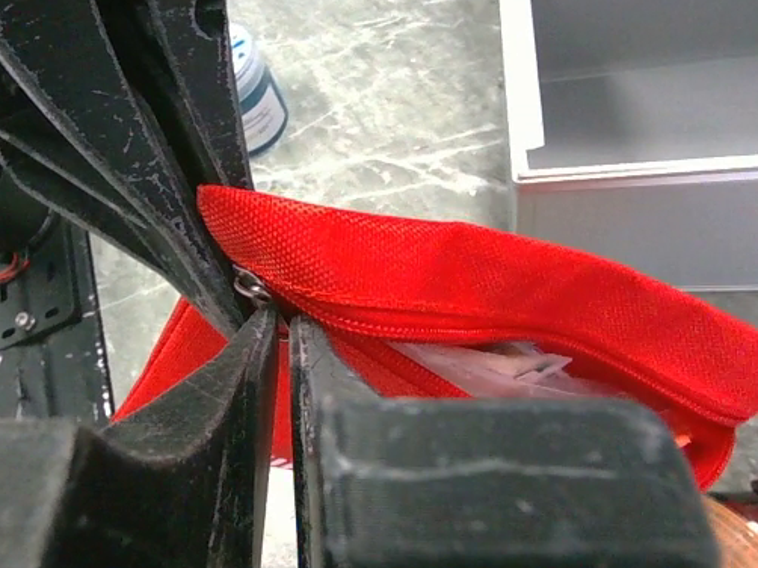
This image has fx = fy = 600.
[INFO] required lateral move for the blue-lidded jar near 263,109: Left.
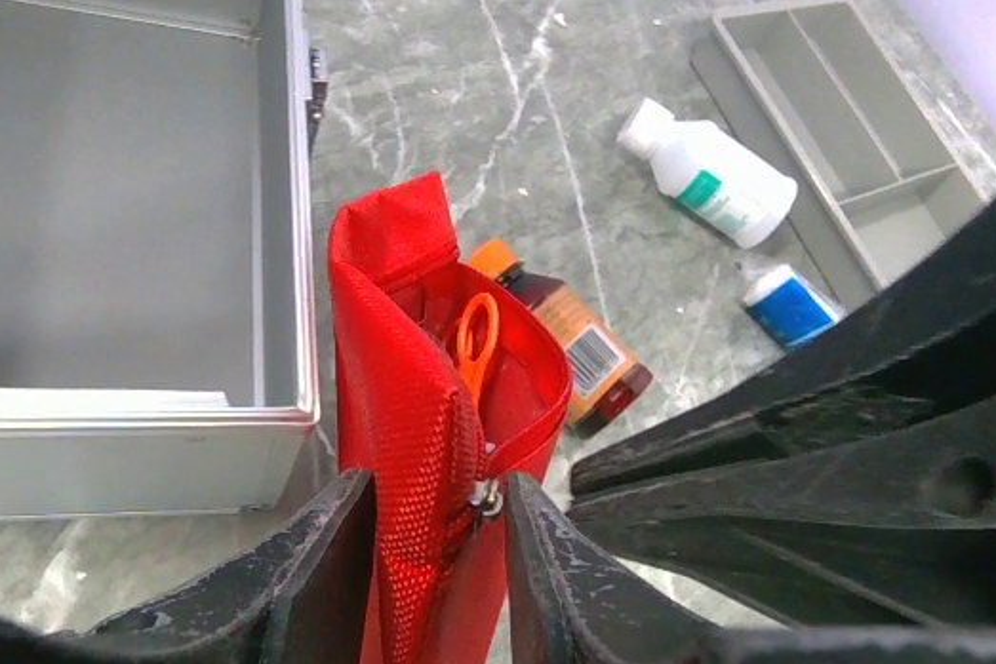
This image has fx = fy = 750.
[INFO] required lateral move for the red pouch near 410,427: Left.
